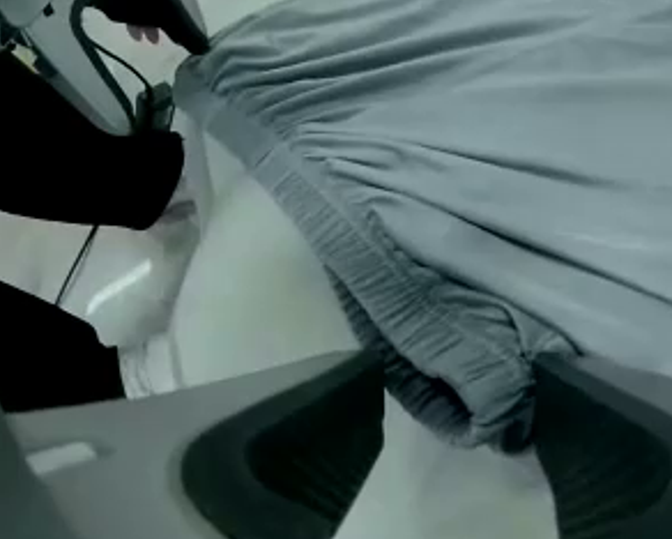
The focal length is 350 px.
Question: From the camera, how far is the spot at pixel <581, 330>? Give it in millimetres. Leave out the unit.
Answer: 93

Question: The spot at pixel <629, 148> is how far from the camera? Give it in millimetres. Leave out the unit.
Answer: 92

Question: Calculate the distance from the spot at pixel <629, 148> to the spot at pixel <341, 494>. Give it in millimetres. Leave out the unit.
Answer: 148

Question: Work out how far the spot at pixel <431, 171> is from the camera's viewpoint. Give it in millimetres. Leave out the unit.
Answer: 127

Question: Of the two, the spot at pixel <507, 107> and the spot at pixel <339, 155>, which one is farther back?
Answer: spot at pixel <339, 155>

